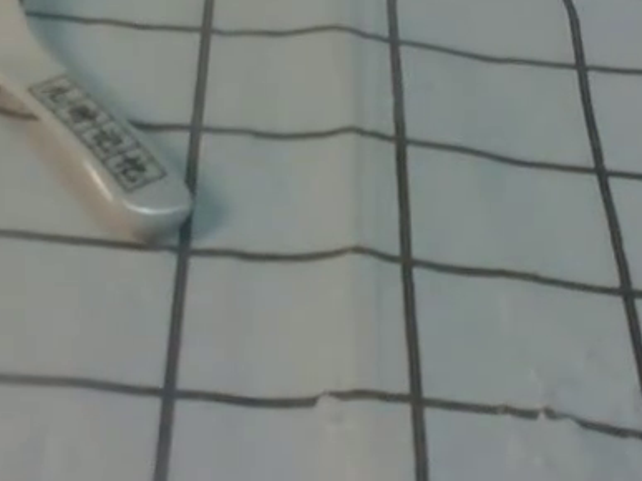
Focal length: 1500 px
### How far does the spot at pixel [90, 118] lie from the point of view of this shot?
That's 33.1 cm.

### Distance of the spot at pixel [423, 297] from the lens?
31.1 cm, roughly.

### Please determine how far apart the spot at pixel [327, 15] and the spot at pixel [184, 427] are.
Around 13.9 cm.

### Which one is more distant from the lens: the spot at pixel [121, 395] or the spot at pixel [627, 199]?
The spot at pixel [627, 199], I'd say.

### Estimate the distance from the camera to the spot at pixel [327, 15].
Estimated at 38.0 cm.

